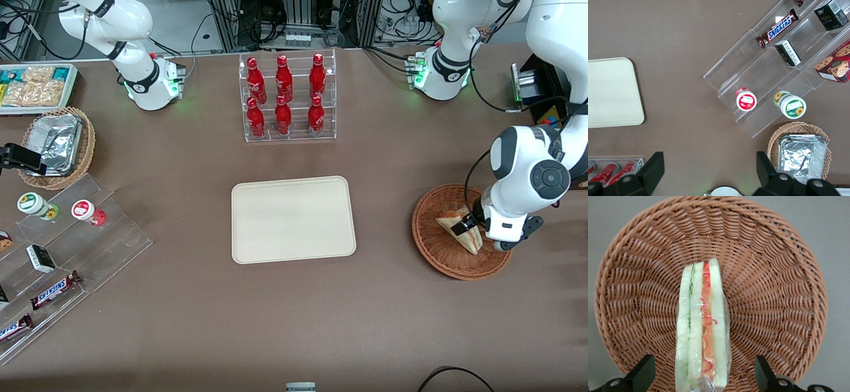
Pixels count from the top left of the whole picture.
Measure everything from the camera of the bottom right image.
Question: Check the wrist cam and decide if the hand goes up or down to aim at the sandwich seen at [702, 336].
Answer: Up.

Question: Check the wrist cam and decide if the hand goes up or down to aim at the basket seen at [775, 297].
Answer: Up.

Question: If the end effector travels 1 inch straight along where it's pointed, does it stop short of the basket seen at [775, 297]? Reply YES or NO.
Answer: YES.

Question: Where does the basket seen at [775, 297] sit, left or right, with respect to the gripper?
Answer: Right.

